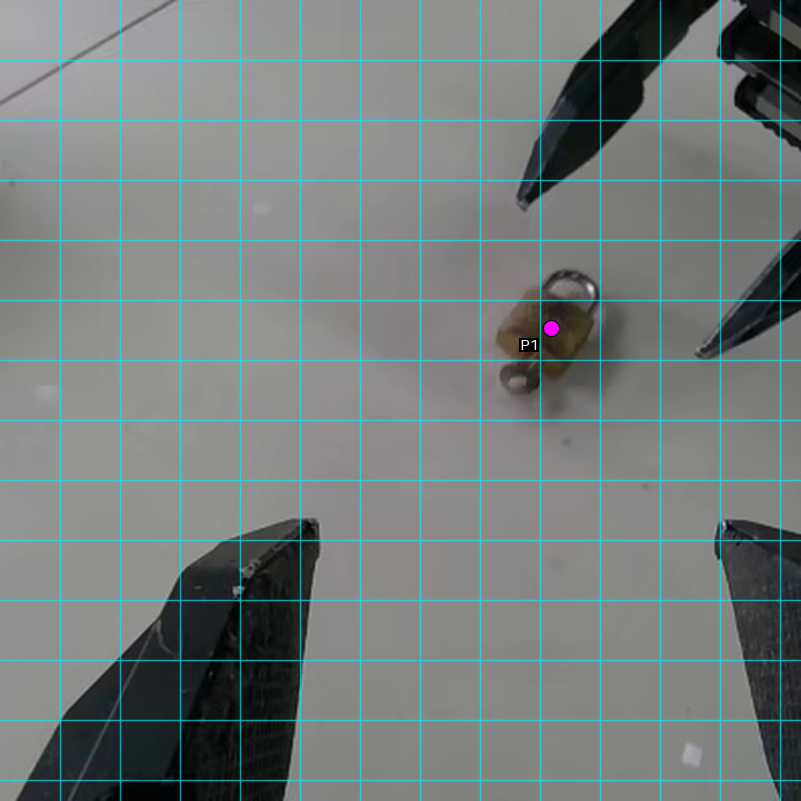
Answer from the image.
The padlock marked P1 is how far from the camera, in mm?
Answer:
Approximately 237 mm.
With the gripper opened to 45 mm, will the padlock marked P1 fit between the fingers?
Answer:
Yes.
